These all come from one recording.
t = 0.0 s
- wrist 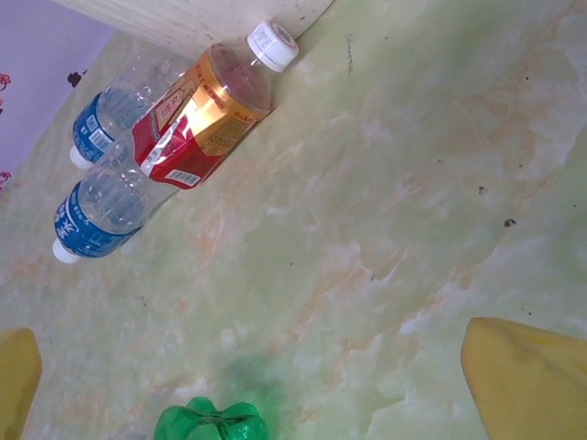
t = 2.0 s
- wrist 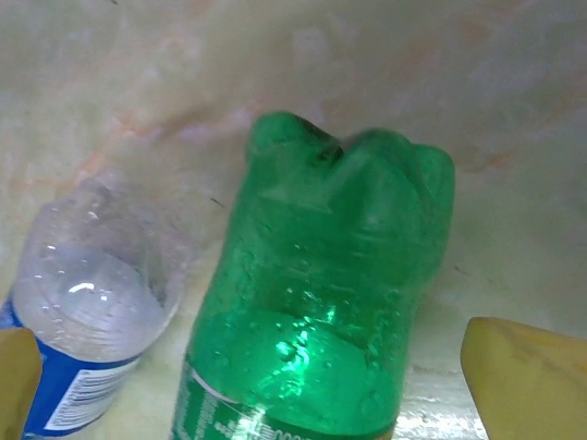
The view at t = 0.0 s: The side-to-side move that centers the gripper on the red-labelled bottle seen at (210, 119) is 0.021 m to the left.
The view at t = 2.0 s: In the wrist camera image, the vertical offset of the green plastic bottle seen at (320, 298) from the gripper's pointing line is 0.008 m up.
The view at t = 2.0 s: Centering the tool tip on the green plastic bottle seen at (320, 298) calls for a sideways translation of 0.016 m to the right.
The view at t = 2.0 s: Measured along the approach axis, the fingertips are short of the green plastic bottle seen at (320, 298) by 0.006 m.
